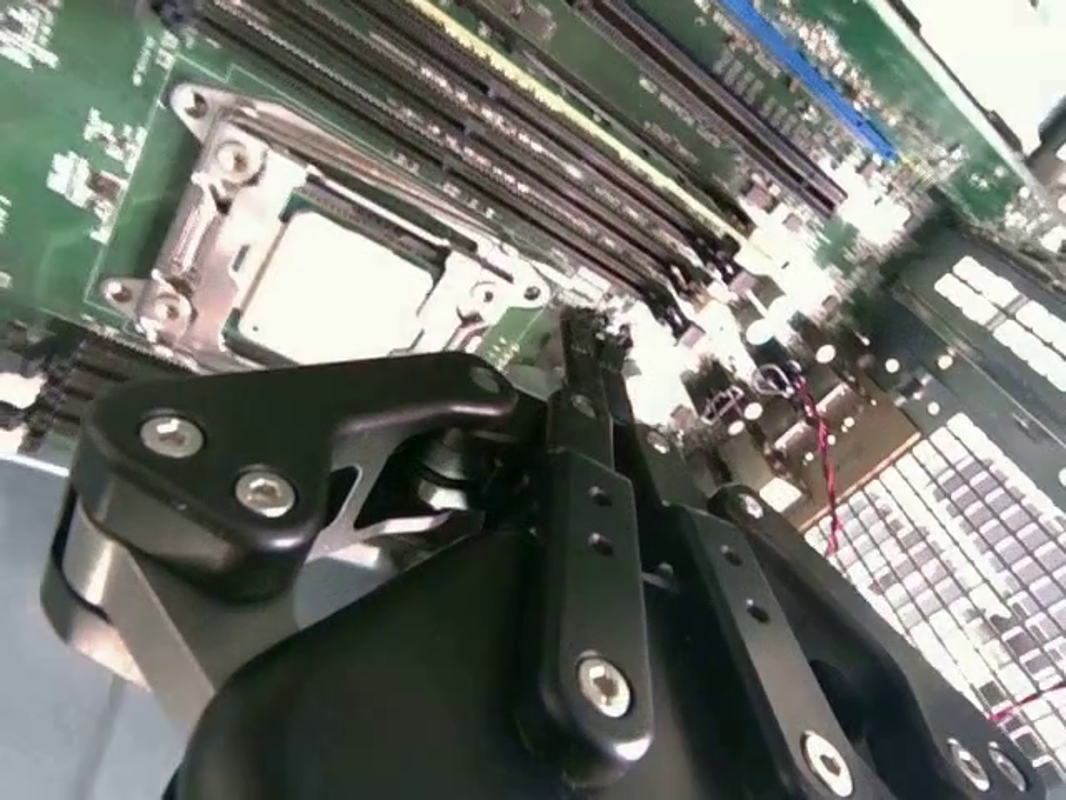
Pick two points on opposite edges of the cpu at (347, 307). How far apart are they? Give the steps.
Actual size ~ 4.1 cm
Edge pixels: (267, 267), (410, 339)
Apparent size = sqrt((410 - 267)**2 + (339 - 267)**2) = 160 px
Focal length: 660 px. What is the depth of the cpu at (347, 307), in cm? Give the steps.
Depth = focal length * actual size / apparent size = 660 * 4.1 / 160 = 16.9 cm
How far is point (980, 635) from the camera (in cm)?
16.8
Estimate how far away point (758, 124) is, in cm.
15.9
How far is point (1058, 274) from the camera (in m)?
0.15
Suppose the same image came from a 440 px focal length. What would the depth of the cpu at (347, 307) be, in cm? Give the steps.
Depth = focal length * actual size / apparent size = 440 * 4.1 / 160 = 11.3 cm
